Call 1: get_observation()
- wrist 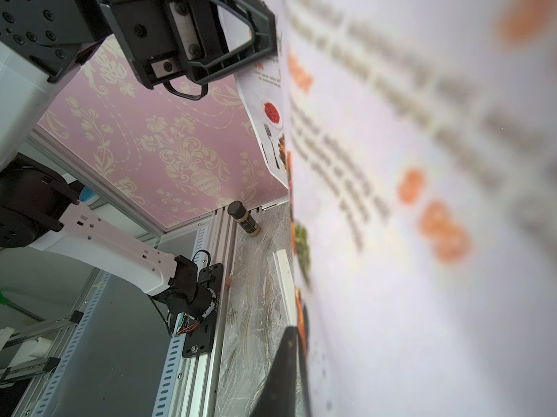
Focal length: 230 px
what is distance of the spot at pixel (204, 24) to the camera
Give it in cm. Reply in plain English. Depth: 14.7 centimeters.
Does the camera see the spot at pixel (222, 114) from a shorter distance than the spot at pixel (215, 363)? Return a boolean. False
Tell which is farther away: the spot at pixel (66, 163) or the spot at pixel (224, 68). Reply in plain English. The spot at pixel (66, 163), by depth.
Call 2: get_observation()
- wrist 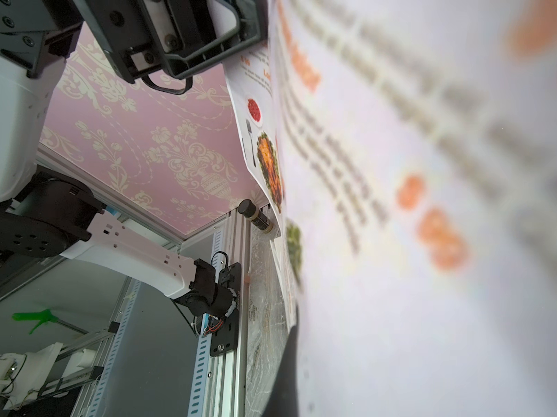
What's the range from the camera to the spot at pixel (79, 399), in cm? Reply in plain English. The camera is 73.9 centimeters from the spot at pixel (79, 399).
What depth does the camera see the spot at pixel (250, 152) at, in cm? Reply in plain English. That's 21.4 centimeters.
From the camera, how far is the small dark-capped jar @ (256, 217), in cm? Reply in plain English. It's roughly 62.8 centimeters from the lens.
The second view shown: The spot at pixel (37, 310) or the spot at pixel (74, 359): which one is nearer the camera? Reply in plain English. That would be the spot at pixel (74, 359).
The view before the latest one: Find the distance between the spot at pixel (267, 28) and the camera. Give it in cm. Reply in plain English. The spot at pixel (267, 28) sits about 10.8 centimeters away.
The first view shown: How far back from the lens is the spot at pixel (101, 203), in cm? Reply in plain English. 86.6 centimeters.
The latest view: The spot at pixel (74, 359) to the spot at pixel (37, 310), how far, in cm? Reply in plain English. About 74.4 centimeters.
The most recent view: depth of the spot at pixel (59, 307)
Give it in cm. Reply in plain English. About 134.2 centimeters.
